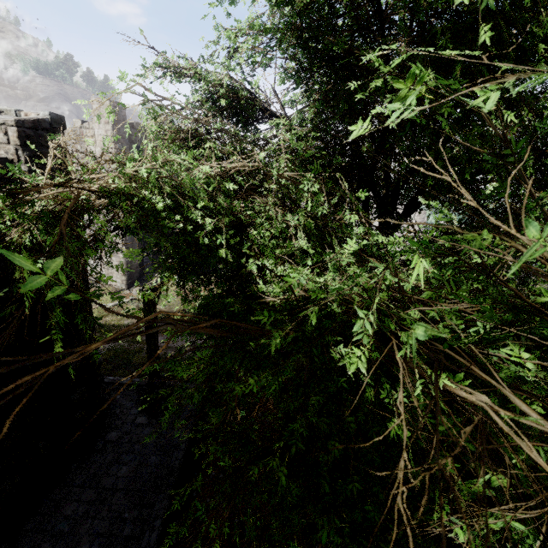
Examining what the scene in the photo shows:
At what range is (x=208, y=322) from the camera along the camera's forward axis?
3.89ft

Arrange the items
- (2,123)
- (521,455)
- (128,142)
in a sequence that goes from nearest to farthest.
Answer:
1. (521,455)
2. (2,123)
3. (128,142)

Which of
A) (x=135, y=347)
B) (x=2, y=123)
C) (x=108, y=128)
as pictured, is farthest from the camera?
(x=108, y=128)

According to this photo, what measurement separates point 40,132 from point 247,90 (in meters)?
4.48

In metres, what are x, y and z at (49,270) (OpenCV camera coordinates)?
(-0.71, -0.01, 0.87)

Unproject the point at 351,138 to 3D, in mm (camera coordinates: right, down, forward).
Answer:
(411, -719, 1452)

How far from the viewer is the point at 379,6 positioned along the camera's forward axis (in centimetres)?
245

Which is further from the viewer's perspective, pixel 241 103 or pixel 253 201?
pixel 241 103

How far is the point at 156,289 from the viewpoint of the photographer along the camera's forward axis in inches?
346

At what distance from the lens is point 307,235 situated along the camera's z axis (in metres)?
3.95

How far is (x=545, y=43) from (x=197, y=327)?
4079mm

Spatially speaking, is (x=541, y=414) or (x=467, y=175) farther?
(x=467, y=175)

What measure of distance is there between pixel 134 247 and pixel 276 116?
1802 cm

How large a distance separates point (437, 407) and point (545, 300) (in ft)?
2.53

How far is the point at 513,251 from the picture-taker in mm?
2824

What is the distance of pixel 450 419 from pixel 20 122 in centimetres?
785

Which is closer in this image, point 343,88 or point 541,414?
point 541,414

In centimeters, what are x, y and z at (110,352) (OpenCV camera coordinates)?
(-818, 393, 1374)

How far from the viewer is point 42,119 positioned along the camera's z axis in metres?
5.79

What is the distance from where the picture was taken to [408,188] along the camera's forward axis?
545 cm

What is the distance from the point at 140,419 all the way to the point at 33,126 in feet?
29.4

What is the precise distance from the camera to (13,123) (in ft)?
17.1

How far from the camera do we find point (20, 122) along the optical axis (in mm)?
5301
